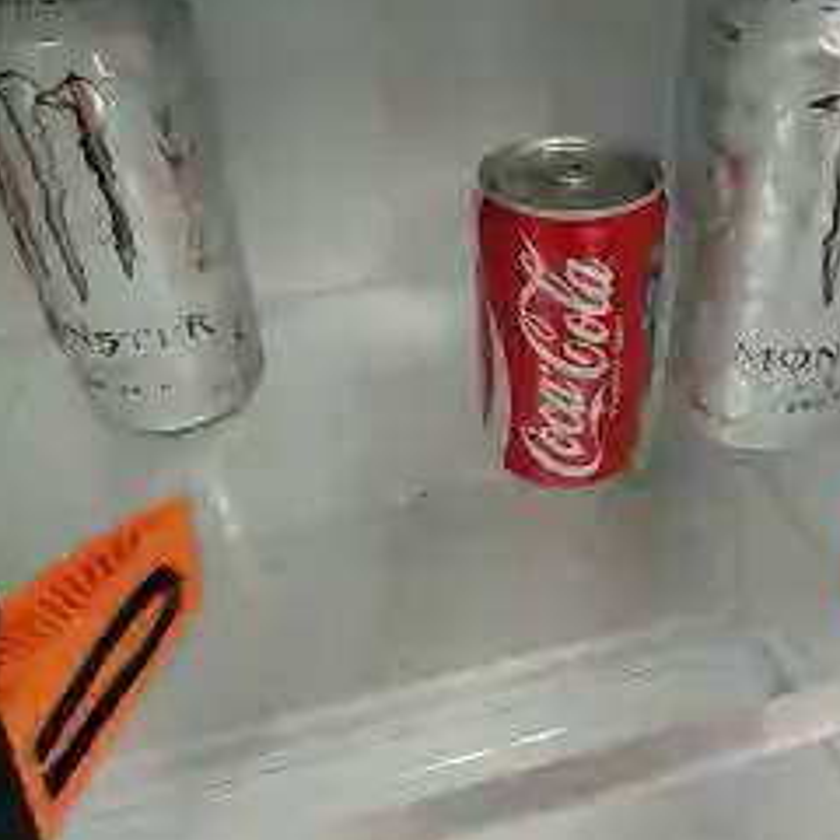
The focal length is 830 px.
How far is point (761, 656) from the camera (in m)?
0.412
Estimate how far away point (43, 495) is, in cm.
41.8
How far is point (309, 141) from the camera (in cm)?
36.4
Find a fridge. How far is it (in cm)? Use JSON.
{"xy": [526, 810], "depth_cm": 18.8}
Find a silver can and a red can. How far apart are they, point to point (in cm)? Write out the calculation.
Silver can: at (75, 36), depth ~ 22.3 cm
Red can: at (572, 211), depth ~ 22.3 cm
Difference in the image plane ~ 14.2 cm
Depth difference = 22.3 - 22.3 = 0.0 cm
Distance = sqrt(difference in the image plane**2 + depth difference**2) = sqrt(14.2**2 + 0.0**2) = 14.2 cm
